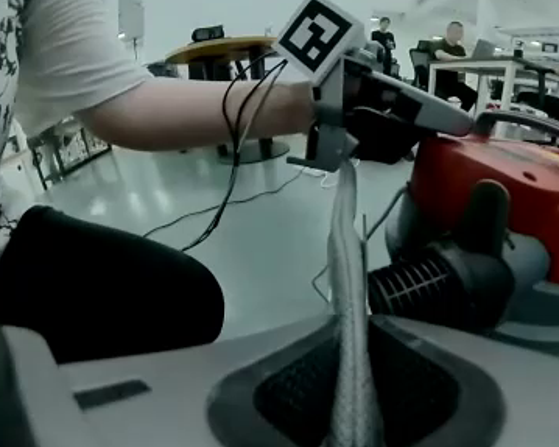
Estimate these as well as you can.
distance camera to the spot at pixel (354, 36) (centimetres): 16.3
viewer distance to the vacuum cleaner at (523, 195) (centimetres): 10.4
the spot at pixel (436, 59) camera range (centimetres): 180.3
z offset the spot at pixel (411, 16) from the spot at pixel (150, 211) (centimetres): 287.0
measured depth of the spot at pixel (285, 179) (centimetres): 132.0
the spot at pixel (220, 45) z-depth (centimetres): 111.7
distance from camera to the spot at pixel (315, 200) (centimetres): 107.8
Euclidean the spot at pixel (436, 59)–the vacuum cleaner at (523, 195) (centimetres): 287.1
